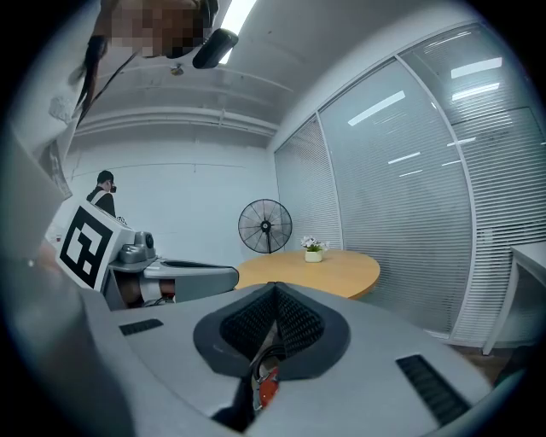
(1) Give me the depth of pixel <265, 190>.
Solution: 213.3cm.
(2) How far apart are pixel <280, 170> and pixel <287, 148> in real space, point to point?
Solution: 36.8cm.
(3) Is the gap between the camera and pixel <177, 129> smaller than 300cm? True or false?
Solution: True.
